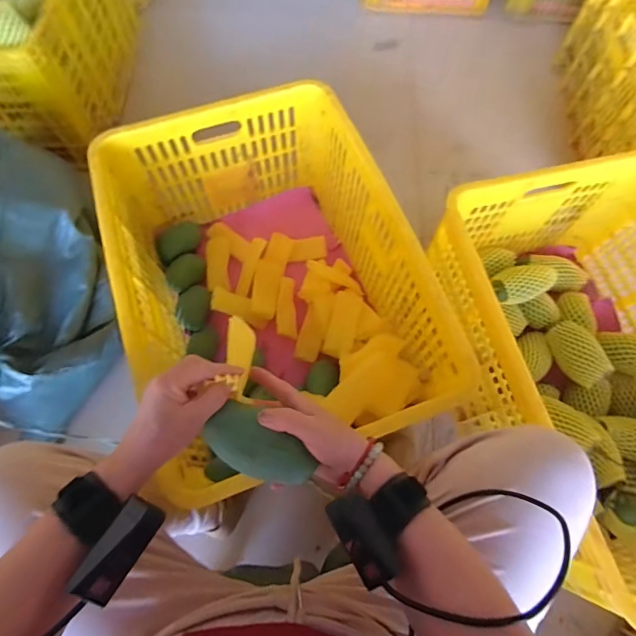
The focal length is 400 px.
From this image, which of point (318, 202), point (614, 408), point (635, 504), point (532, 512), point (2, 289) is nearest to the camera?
point (532, 512)

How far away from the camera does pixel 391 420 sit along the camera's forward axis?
19.90 inches

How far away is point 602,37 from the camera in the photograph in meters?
0.98

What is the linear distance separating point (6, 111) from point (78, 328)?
2.091 ft

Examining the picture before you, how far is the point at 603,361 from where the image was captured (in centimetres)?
72.7

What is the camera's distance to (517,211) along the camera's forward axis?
0.72 metres

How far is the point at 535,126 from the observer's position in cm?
111.3

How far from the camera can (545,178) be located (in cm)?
66.3

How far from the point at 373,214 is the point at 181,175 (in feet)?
1.30

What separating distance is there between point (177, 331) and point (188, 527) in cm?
33.3

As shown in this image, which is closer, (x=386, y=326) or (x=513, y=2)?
(x=386, y=326)

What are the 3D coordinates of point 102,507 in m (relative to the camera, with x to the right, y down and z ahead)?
(-0.172, 0.152, 0.320)

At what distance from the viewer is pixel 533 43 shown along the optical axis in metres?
1.22

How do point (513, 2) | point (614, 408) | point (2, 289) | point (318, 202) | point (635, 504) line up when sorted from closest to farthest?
point (2, 289), point (635, 504), point (614, 408), point (318, 202), point (513, 2)

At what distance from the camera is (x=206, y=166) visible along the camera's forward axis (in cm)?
80.1

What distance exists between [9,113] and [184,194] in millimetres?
459

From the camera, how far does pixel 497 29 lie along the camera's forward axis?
1266 millimetres

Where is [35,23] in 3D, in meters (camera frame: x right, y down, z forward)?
(-0.552, -0.575, 0.780)

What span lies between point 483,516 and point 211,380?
30.4 centimetres

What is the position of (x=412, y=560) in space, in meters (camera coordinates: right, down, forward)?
(0.080, 0.204, 0.336)

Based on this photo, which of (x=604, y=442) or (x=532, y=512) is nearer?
(x=532, y=512)

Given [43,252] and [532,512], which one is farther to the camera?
[43,252]

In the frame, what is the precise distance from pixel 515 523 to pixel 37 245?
709 mm
